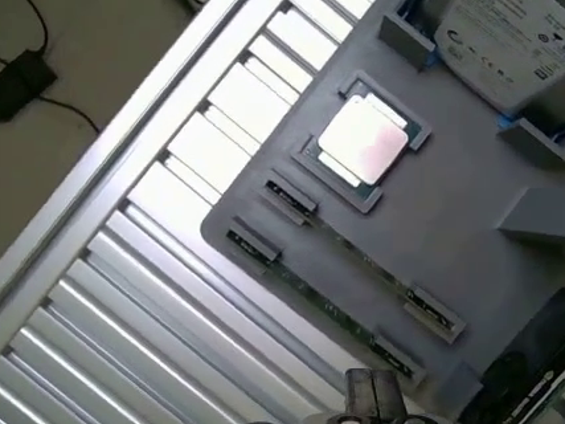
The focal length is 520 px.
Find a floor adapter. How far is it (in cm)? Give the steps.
Location: (13, 82)
Opposite edges: (0, 71), (28, 103)
Size in the image = √((28 − 0)² + (103 − 71)²) = 43 px
Physical size ≈ 9.5 cm
Distance from the camera = focal length × physical size ÷ size in the image = 520 × 9.5 ÷ 43 = 114.9 cm
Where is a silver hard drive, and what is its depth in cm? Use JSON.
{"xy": [528, 20], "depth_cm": 21.4}
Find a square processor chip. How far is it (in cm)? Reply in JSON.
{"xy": [363, 145], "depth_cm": 30.2}
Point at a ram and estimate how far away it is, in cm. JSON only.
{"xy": [334, 305], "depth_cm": 32.0}
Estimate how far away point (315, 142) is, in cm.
30.8
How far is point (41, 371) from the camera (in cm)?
33.3
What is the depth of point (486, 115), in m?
0.32
